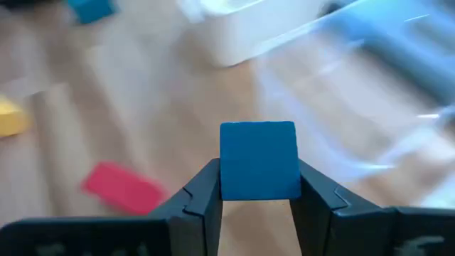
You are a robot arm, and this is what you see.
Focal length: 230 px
Were the wrist camera rolled upside down about its lens axis, would the blue block at column 259, row 171 show up to the right or left of the shorter yellow block at column 13, row 116? Left
From the camera's view, which way should the blue block at column 259, row 171 be slid if it is meant to get closer to the shorter yellow block at column 13, row 116 sideways: right or left? Left
To stretch a string straight from the camera to one object, which needs the longer string, the shorter yellow block at column 13, row 116 or the blue block at column 259, row 171? The shorter yellow block
